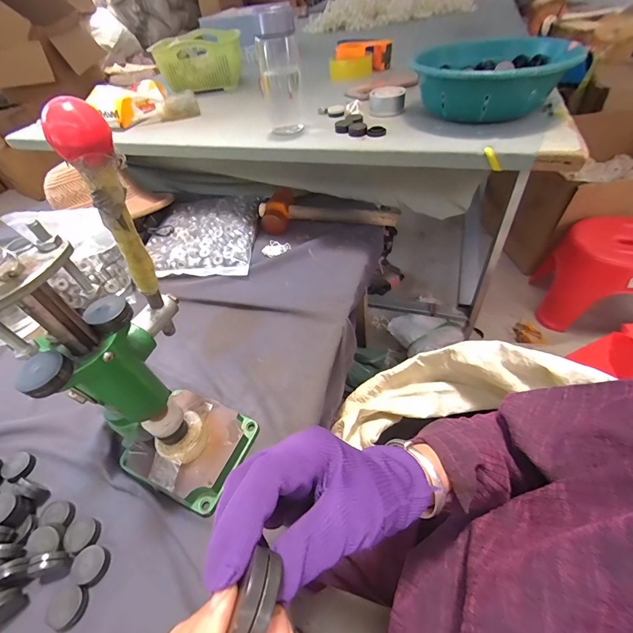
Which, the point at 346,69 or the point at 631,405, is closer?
the point at 631,405

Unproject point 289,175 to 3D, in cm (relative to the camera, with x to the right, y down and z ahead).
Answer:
(-6.2, -33.0, 75.8)

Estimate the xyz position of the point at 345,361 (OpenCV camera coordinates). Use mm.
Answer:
(50, 78, 565)

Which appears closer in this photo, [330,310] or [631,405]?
[631,405]

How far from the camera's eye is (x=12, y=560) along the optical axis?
0.34 meters

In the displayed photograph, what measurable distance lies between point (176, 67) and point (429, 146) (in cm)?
75.1

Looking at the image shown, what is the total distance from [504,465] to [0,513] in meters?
0.53

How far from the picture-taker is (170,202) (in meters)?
0.79

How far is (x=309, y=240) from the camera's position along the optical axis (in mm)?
698

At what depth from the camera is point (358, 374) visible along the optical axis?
98.9cm

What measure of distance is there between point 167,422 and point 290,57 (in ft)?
2.01

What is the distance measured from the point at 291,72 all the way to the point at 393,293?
863mm

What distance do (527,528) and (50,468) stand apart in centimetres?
54.5

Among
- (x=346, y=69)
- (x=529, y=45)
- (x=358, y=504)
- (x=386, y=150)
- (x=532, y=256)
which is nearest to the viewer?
(x=358, y=504)

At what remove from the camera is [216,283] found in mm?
614

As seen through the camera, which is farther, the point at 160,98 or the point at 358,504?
the point at 160,98

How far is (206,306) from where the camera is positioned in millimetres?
580

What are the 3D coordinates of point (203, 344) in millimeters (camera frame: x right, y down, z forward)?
(-184, 45, 530)

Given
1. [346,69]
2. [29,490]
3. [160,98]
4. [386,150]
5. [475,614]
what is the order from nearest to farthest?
[475,614] → [29,490] → [386,150] → [160,98] → [346,69]

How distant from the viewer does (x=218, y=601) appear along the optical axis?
139mm

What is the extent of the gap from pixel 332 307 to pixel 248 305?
0.477 feet

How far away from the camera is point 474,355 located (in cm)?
60.3

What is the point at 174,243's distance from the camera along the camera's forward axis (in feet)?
2.27
